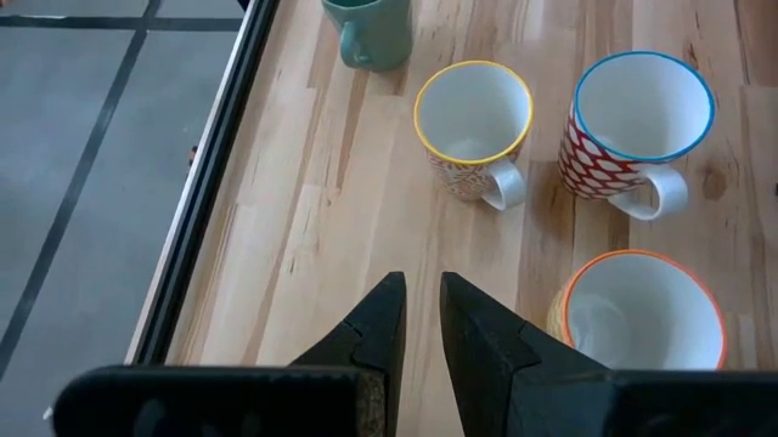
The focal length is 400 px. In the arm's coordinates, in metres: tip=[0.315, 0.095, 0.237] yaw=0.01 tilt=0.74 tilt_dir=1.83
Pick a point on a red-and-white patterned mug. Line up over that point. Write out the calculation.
Red-and-white patterned mug: at (641, 108)
Where the gripper would land: (467, 344)
Gap right in the image: about 0.143 m
Gap up in the image: about 0.163 m
Image right, in the arm's axes = (cos(yaw), sin(yaw)) = (cos(0.01), sin(0.01)) = (1.000, 0.010)
Image up, in the arm's axes = (-sin(yaw), cos(yaw)) = (-0.010, 1.000)
Move = gap right * image right + gap up * image up = 0.143 * (1.000, 0.010) + 0.163 * (-0.010, 1.000) = (0.141, 0.164) m
Goal = tip + move = (0.315, 0.095) + (0.141, 0.164) = (0.456, 0.259) m
Distance to move = sqrt(0.141^2 + 0.164^2) = 0.216 m
Lined up already (within 0.02 m)? 0.216 >= 0.02, so no
